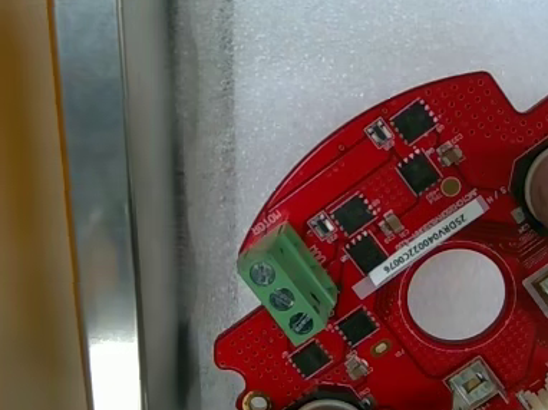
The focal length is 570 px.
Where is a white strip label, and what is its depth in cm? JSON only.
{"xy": [458, 221], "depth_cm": 10.5}
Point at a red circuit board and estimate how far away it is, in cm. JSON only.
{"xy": [402, 373], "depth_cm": 10.8}
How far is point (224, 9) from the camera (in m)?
0.122
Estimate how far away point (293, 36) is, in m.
0.124
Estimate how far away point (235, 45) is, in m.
0.124
